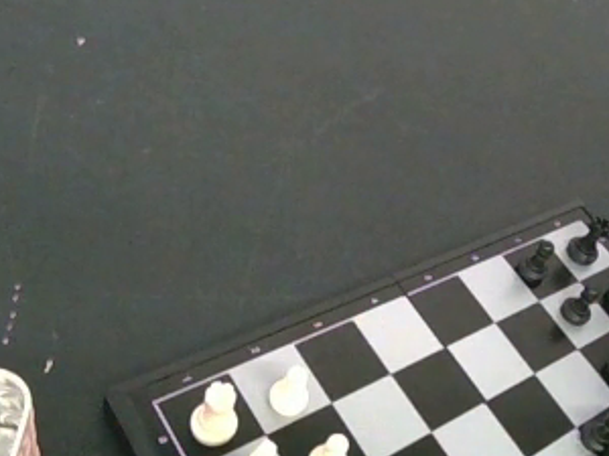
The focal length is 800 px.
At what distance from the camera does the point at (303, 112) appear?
Maybe 18.5 inches.
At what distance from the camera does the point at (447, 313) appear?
Maybe 14.8 inches.
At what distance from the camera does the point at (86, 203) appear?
Maybe 15.6 inches.
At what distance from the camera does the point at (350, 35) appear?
Maybe 20.7 inches.
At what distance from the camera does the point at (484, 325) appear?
Maybe 14.8 inches.
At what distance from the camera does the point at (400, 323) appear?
Maybe 14.5 inches.
